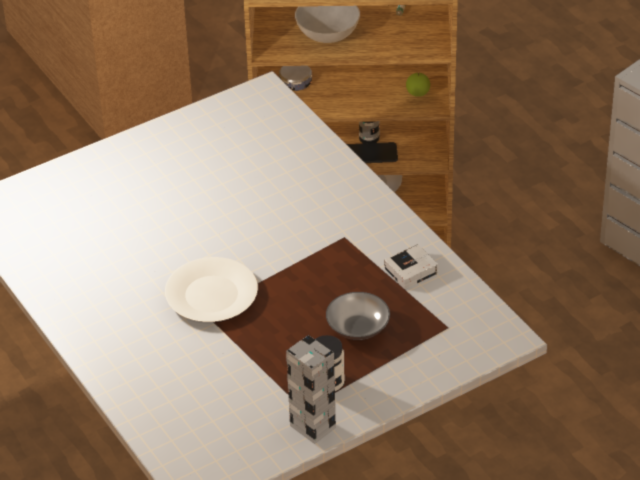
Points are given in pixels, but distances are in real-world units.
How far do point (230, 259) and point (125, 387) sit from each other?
0.400m

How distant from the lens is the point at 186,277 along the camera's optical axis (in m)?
4.362

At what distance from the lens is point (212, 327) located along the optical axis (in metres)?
4.268

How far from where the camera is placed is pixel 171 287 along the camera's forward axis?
433.3 cm

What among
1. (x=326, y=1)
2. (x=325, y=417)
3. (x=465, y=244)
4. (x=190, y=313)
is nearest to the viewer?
(x=325, y=417)

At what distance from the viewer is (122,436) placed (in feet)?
13.304

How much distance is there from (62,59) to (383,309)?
2199mm

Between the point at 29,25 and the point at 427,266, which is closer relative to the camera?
the point at 427,266

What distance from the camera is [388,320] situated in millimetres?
4218

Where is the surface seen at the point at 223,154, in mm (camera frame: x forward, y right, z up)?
(4671, -217, 192)

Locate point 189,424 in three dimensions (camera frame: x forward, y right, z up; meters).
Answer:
(4.073, -0.256, -0.362)

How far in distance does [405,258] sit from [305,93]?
110.9cm

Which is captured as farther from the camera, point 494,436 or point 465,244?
point 465,244

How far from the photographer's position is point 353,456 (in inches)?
204.40

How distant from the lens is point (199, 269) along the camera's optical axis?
14.362 ft

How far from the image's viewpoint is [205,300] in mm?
4319

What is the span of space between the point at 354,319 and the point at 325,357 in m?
0.373
